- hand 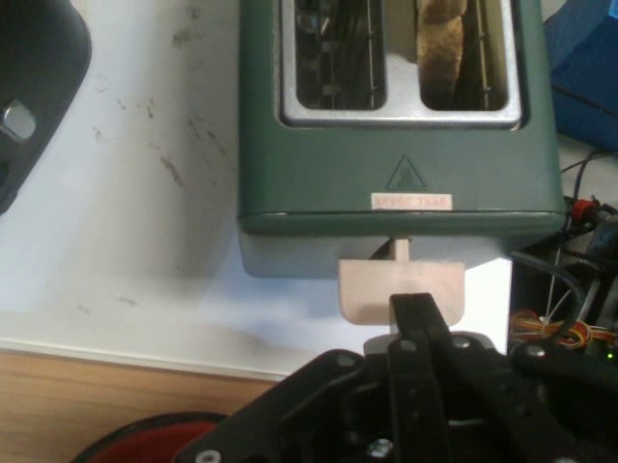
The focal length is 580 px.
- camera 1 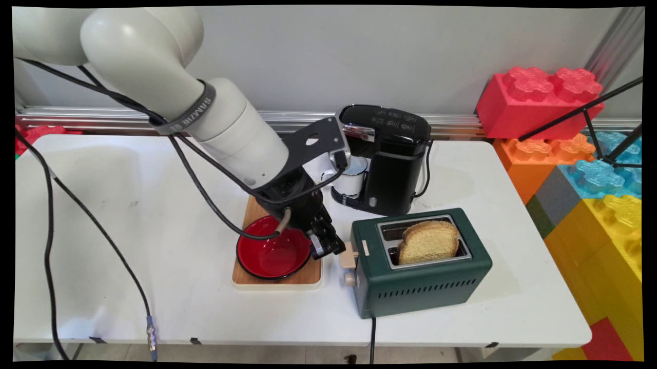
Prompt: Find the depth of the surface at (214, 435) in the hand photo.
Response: approximately 4.3 inches

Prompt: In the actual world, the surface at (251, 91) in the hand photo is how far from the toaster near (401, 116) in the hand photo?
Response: approximately 2.3 inches

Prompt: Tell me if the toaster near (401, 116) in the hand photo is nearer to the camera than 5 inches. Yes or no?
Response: no

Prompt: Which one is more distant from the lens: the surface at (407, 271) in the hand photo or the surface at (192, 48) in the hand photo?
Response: the surface at (192, 48) in the hand photo

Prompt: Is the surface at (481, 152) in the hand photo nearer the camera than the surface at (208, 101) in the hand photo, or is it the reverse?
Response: the surface at (481, 152) in the hand photo

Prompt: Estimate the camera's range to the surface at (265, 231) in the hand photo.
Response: approximately 8.5 inches

